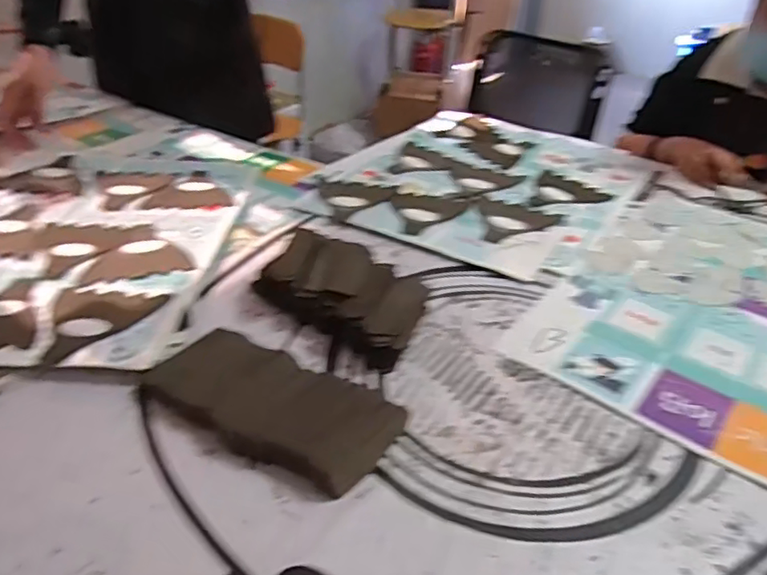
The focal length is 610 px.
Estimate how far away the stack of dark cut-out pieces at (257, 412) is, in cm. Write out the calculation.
Endpoints: (166, 359), (378, 460)
Physical span ≈ 22.0 cm
Span in pixels = √((378 - 166)² + (460 - 359)²) = 235 px
Depth = focal length × physical span / span in pixels = 610 × 22.0 / 235 = 57.1 cm
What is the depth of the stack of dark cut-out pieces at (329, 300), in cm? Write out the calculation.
Endpoints: (267, 263), (406, 347)
Physical span ≈ 18.5 cm
Span in pixels = √((406 - 267)² + (347 - 263)²) = 162 px
Depth = focal length × physical span / span in pixels = 610 × 18.5 / 162 = 69.7 cm
